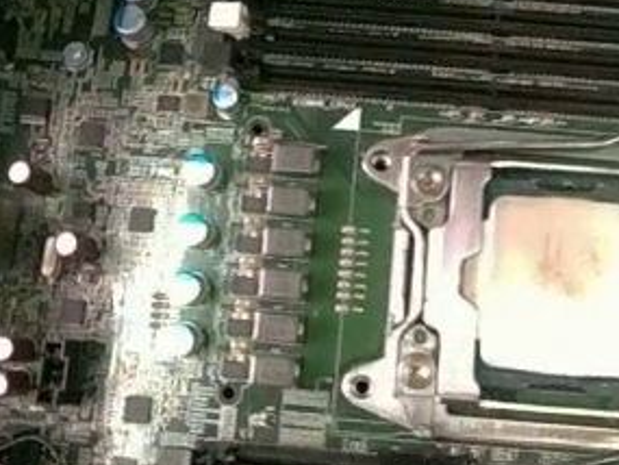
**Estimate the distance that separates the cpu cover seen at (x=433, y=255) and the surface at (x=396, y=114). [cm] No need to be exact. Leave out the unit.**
4

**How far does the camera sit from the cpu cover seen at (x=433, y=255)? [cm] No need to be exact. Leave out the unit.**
21

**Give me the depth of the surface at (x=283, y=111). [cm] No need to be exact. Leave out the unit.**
22

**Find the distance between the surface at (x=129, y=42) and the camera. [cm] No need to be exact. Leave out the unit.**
23

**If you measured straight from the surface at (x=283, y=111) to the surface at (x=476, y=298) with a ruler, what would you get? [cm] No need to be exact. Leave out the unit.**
7

